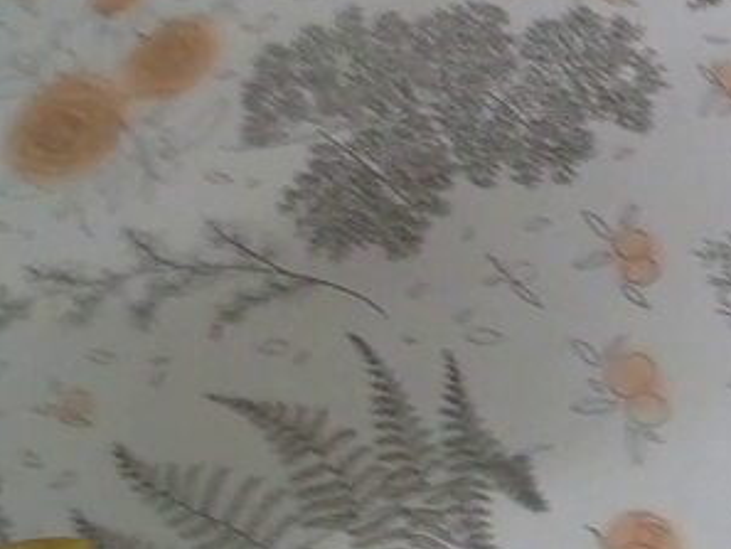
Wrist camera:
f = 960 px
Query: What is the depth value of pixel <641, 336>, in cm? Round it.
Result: 25 cm
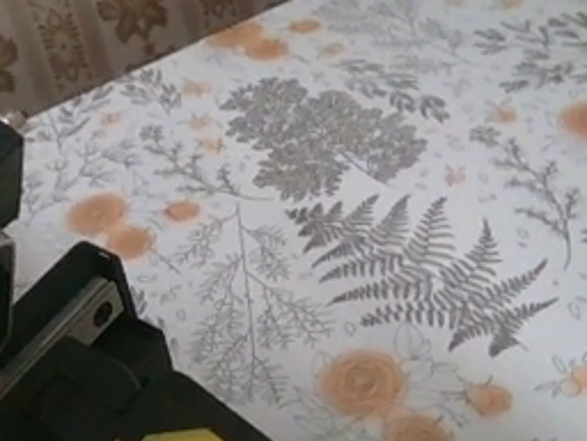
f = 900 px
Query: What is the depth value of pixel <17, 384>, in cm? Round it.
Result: 18 cm
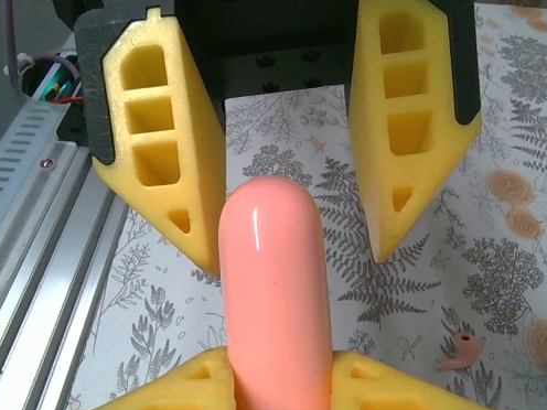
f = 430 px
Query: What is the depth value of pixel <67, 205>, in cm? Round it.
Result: 34 cm
